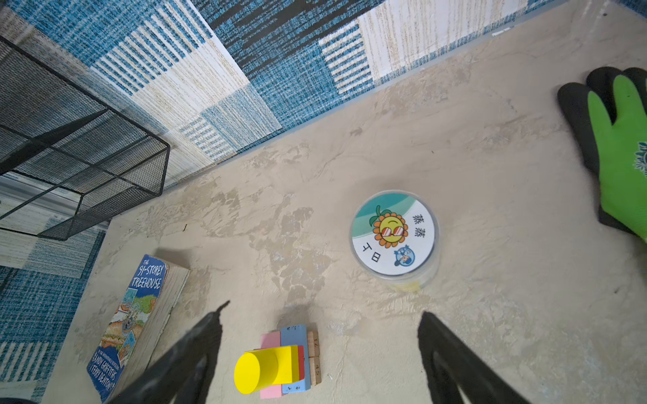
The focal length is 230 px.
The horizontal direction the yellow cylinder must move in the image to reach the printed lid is right.
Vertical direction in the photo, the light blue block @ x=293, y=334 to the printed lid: up.
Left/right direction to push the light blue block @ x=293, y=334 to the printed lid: right.
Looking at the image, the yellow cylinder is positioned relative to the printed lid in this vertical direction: down.
